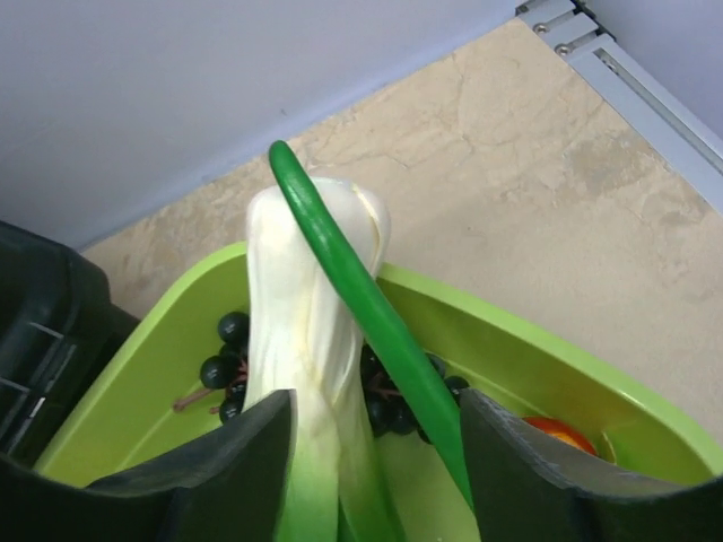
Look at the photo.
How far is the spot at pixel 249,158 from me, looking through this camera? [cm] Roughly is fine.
39 centimetres

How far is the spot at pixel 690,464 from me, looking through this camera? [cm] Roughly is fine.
17 centimetres

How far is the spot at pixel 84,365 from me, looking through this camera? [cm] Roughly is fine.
23 centimetres

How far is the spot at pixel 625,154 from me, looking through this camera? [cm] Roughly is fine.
31 centimetres

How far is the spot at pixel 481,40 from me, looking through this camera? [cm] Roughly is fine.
38 centimetres

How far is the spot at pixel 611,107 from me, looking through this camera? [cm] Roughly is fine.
33 centimetres

